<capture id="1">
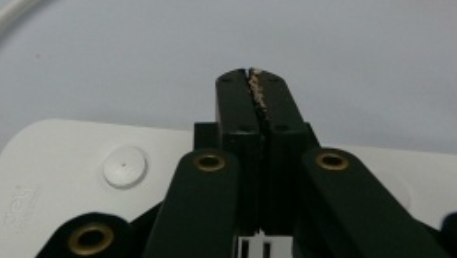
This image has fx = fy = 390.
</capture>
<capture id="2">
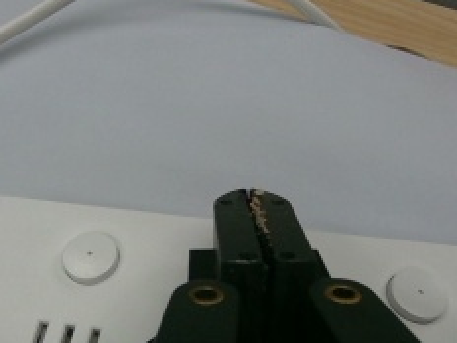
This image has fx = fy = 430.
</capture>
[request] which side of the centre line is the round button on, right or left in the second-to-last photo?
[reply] left
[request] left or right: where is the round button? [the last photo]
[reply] left
